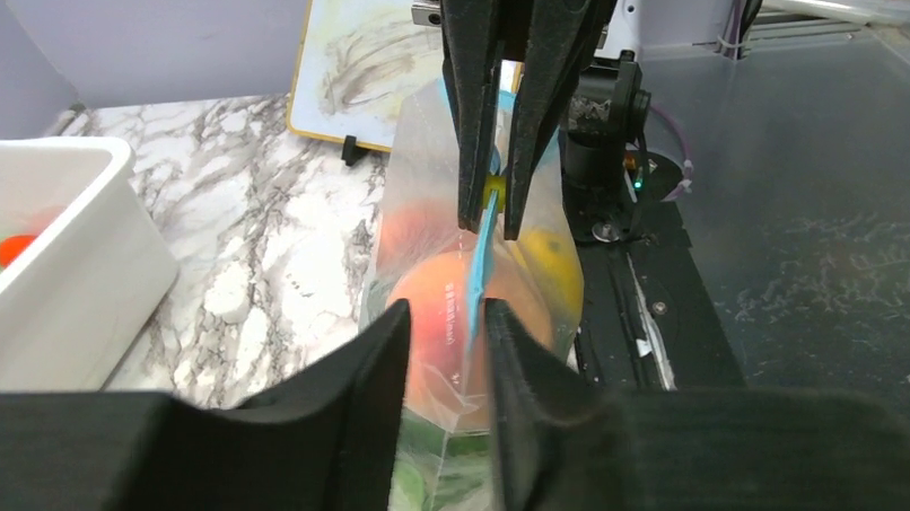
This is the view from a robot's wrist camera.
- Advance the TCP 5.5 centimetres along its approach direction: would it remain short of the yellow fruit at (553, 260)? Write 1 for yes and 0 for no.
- 0
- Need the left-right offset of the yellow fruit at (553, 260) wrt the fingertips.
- That's 4.1 centimetres to the right.
